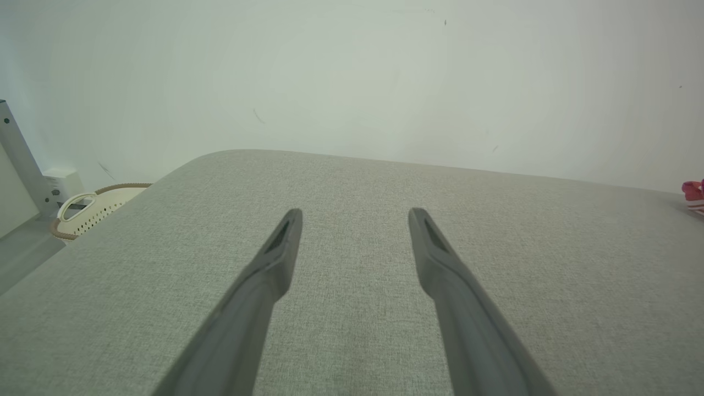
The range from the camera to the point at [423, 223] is 3.7 inches.
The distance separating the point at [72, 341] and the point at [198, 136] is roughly 22.5 inches.
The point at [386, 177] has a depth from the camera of 15.3 inches.
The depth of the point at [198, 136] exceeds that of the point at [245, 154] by 7.1 inches.
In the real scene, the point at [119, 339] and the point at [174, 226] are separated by 4.9 inches, point to point.
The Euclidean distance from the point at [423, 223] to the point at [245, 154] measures 17.1 inches.
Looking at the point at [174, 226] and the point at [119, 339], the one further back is the point at [174, 226].
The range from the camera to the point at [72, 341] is 6.8 inches.
